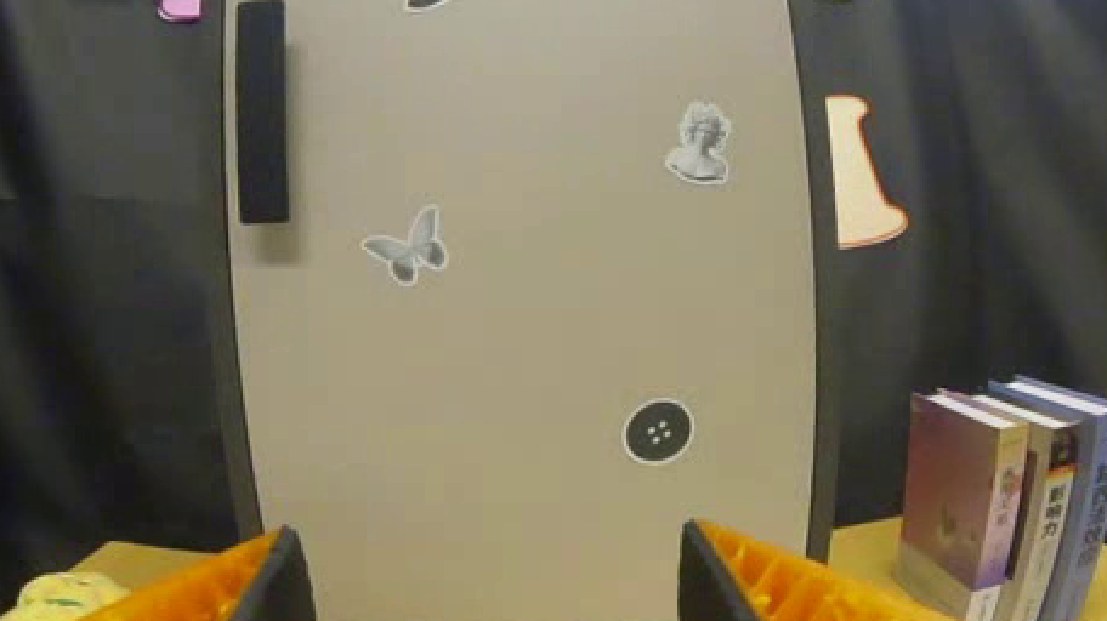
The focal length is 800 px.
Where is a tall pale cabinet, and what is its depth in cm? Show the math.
Pixel: (520, 149)
Edge pixels: (228, 176), (821, 128)
Span in pixels = √((821 − 228)² + (176 − 128)²) = 595 px
True span ≈ 33.9 cm
Distance = focal length × true span / span in pixels = 800 × 33.9 / 595 = 45.6 cm
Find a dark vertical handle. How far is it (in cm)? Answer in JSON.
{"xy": [260, 112], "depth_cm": 42.7}
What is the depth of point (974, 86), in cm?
114.5
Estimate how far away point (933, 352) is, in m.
1.221
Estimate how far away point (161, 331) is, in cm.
104.5
